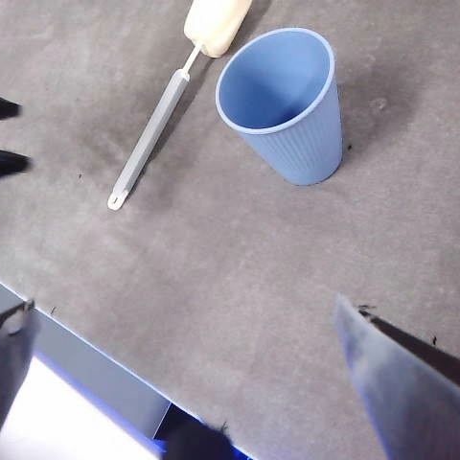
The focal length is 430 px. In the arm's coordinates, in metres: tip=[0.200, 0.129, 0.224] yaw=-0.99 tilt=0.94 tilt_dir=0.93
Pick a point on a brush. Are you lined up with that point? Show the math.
Brush: pixel (150, 134)
Spot straight below the gripper: (318, 395)
Offset right in the picture ≈ -0.139 m
Offset up in the picture ≈ 0.268 m
Picture right, in the arm's axes = (cos(yaw), sin(yaw)) = (cos(-0.99), sin(-0.99)) = (0.549, -0.836)
Picture up, in the arm's axes = (-sin(yaw), cos(yaw)) = (0.836, 0.549)
Move = offset right * picture right + offset up * picture up = -0.139 * (0.549, -0.836) + 0.268 * (0.836, 0.549) = (0.148, 0.263) m
Target = tip + move = (0.200, 0.129) + (0.148, 0.263) = (0.348, 0.392) m
Length of the move = sqrt(0.148^2 + 0.263^2) = 0.302 m
Lined up (within 0.02 m)? 0.302 >= 0.02, so no
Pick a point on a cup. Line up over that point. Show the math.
Cup: pixel (284, 96)
Spot straight below the gripper: (318, 395)
Offset right in the picture ≈ 0.012 m, ignoring height (the point only appears left of the landing spot because of the viewpoint)
Offset up in the picture ≈ 0.223 m
Picture right, in the arm's axes = (cos(yaw), sin(yaw)) = (cos(-0.99), sin(-0.99)) = (0.549, -0.836)
Picture up, in the arm's axes = (-sin(yaw), cos(yaw)) = (0.836, 0.549)
Move = offset right * picture right + offset up * picture up = 0.012 * (0.549, -0.836) + 0.223 * (0.836, 0.549) = (0.193, 0.112) m
Target = tip + move = (0.200, 0.129) + (0.193, 0.112) = (0.393, 0.241) m
Length of the move = sqrt(0.193^2 + 0.112^2) = 0.223 m
Lined up before the move (within 0.02 m)? 0.223 >= 0.02, so no
